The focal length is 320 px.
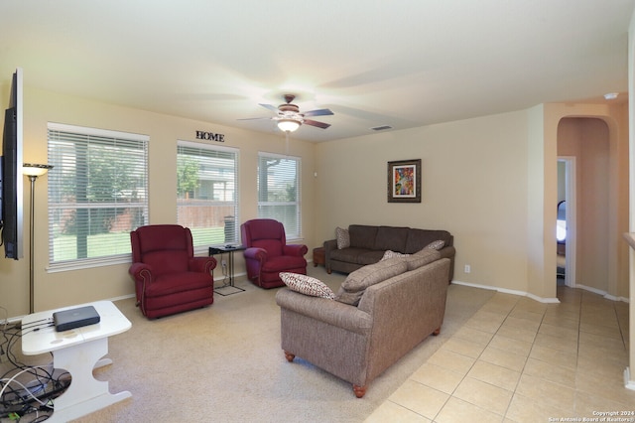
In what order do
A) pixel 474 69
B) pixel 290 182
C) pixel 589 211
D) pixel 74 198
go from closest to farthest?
pixel 474 69 < pixel 74 198 < pixel 589 211 < pixel 290 182

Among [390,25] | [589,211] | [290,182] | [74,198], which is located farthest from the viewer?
[290,182]

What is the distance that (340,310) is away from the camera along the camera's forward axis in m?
2.28

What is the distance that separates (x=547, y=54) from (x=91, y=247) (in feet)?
17.8

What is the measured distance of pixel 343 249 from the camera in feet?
19.3

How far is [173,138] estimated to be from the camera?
4867 mm

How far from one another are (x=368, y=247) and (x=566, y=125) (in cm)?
359

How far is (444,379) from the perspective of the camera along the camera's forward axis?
2.46 meters

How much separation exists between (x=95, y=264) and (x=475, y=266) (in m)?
5.42

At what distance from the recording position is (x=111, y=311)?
265 cm

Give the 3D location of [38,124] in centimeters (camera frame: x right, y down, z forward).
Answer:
(-321, -100, 372)

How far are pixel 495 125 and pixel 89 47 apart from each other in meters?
4.99

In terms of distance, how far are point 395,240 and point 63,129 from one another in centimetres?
496

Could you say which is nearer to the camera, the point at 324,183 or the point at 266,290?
the point at 266,290

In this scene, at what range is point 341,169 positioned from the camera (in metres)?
6.71

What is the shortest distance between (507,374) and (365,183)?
4.27 metres

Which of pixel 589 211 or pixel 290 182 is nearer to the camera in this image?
pixel 589 211

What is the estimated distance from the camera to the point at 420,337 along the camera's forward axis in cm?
288

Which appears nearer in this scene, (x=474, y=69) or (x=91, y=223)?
(x=474, y=69)

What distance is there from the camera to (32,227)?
3.67m

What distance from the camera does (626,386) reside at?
7.63 ft

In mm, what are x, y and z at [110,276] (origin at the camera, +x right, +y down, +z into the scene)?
(-2762, 868, 4320)

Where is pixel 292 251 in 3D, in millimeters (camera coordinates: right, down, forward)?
(-426, 677, 5449)
